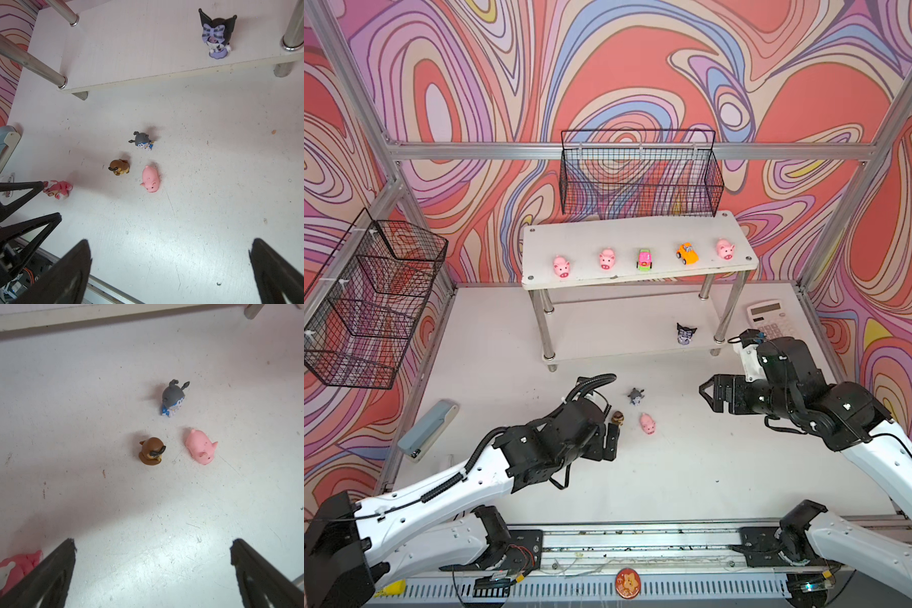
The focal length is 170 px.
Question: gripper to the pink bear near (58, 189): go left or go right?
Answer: Left

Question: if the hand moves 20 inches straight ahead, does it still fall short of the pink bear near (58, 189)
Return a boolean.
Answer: False

